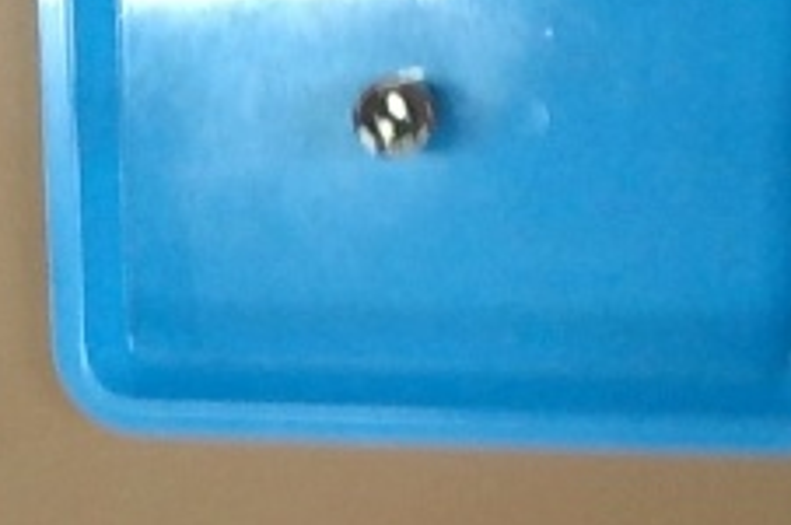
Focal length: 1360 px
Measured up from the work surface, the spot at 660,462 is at 0.00m.
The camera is 0.56m above the work surface.
